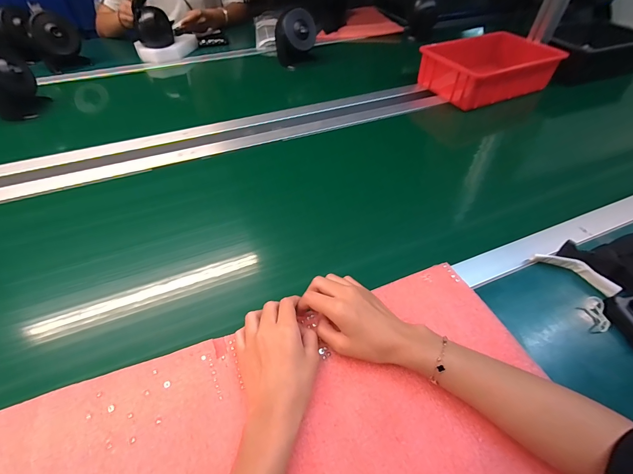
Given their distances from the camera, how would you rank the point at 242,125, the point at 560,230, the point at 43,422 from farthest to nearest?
1. the point at 242,125
2. the point at 560,230
3. the point at 43,422

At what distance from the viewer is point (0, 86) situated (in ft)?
2.169

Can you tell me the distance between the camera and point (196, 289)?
1.330 feet

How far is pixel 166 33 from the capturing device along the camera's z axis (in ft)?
3.026

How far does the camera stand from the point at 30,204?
3.683 feet

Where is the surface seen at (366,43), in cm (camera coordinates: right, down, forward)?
(18.6, -72.0, 113.6)

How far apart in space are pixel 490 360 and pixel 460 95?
2.107 ft

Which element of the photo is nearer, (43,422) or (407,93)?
(43,422)

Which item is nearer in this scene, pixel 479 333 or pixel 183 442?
pixel 183 442

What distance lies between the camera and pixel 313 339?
12.82 inches

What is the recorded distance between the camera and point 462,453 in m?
0.276

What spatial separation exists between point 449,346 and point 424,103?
0.672 metres

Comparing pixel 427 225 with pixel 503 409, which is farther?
pixel 427 225

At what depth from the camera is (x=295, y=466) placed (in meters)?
0.271

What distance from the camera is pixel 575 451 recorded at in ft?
0.795

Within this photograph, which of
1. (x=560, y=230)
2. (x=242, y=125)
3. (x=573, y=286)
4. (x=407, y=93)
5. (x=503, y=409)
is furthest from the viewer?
(x=407, y=93)

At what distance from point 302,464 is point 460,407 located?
0.159 meters

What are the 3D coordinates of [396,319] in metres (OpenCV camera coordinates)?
(0.085, 0.088, 0.324)

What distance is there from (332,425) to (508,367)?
0.574 feet

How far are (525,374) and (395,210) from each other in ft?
3.138

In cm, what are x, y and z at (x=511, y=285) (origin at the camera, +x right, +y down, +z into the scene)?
(25.0, 6.2, 39.2)

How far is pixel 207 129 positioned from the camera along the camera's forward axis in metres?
0.669

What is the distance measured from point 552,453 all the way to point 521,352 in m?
0.100
